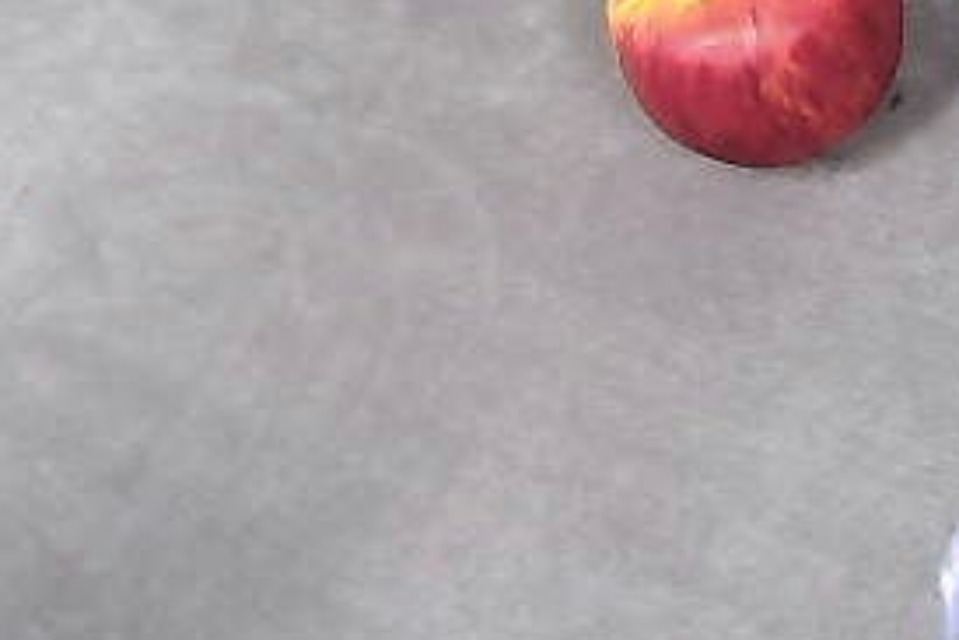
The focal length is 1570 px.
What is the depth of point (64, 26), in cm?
52.5
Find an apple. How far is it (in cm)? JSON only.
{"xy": [761, 8], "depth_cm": 35.7}
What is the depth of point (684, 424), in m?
0.384
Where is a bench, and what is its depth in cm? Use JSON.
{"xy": [152, 309], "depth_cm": 45.5}
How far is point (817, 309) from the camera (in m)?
0.386
